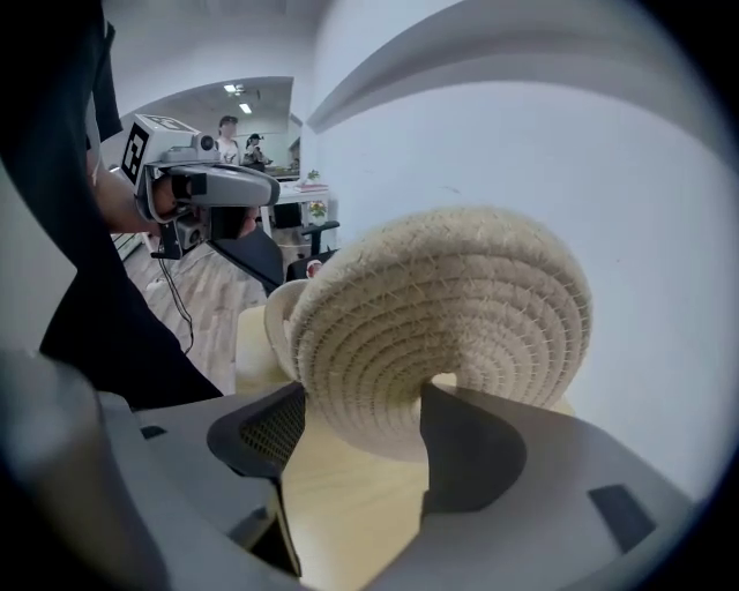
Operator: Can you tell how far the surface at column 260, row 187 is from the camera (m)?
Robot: ~0.119 metres
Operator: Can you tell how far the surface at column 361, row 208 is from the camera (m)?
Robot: ~0.968 metres
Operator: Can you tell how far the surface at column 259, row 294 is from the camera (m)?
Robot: ~1.439 metres
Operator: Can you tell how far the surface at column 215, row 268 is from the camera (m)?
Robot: ~1.614 metres
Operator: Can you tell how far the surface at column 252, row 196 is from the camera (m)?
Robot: ~0.119 metres
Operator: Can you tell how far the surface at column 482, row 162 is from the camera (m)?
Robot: ~0.343 metres
